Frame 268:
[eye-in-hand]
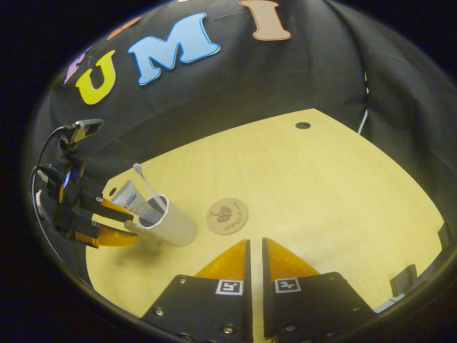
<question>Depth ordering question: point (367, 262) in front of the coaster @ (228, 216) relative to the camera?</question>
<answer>yes</answer>
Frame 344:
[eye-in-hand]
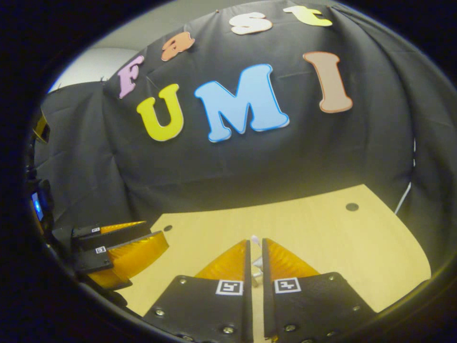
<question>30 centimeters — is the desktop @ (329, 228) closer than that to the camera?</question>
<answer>no</answer>
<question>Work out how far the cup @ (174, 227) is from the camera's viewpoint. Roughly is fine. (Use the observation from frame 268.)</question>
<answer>24 centimeters</answer>
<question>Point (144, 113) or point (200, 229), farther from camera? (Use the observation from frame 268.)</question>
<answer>point (144, 113)</answer>
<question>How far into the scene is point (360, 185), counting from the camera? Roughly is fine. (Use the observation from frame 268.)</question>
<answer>23 centimeters</answer>
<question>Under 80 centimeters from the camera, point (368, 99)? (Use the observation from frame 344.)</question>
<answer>yes</answer>
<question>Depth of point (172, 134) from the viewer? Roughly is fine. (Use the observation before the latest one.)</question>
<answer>61 centimeters</answer>
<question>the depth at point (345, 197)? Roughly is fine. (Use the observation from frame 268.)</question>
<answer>23 centimeters</answer>
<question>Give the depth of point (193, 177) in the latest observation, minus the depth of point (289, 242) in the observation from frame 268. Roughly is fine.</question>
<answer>53 centimeters</answer>
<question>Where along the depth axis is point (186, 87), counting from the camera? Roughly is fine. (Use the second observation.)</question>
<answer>57 centimeters</answer>
